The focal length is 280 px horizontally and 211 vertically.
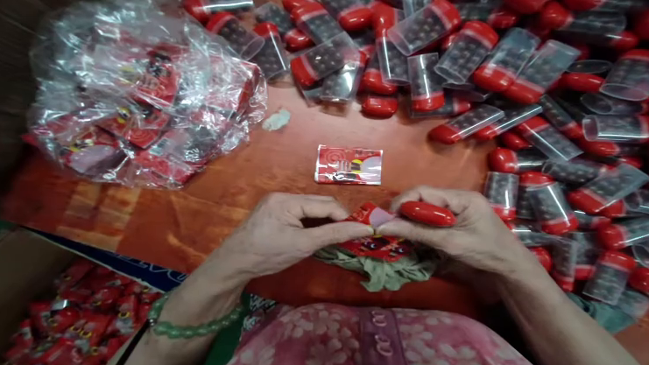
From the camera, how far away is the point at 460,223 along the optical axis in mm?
199

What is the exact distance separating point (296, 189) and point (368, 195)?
8.0 centimetres

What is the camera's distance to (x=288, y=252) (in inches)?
7.61

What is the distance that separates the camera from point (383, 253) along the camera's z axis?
0.797ft

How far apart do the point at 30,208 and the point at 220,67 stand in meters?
0.276

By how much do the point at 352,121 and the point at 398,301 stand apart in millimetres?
265

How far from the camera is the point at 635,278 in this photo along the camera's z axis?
11.13 inches

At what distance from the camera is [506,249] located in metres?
0.196

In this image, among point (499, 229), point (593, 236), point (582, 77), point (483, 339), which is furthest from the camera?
point (593, 236)

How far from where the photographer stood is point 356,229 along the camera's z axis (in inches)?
8.39

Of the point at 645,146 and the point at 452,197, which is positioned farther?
the point at 645,146

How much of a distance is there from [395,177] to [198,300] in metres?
0.224

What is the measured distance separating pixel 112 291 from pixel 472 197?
724mm

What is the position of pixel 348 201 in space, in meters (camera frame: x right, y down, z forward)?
(0.027, 0.027, 0.308)

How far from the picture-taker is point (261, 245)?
0.192 meters

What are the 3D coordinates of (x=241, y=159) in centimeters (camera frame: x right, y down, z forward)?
(-8.7, -3.3, 30.5)

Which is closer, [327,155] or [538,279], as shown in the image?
[538,279]

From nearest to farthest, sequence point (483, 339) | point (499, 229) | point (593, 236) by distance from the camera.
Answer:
point (499, 229) < point (483, 339) < point (593, 236)

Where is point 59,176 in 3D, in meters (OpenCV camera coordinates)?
(-0.271, -0.009, 0.306)

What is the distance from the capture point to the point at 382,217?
21.6cm

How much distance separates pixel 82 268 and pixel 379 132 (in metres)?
0.695

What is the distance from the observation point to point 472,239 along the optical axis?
195mm

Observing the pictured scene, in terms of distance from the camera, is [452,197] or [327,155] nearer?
[452,197]
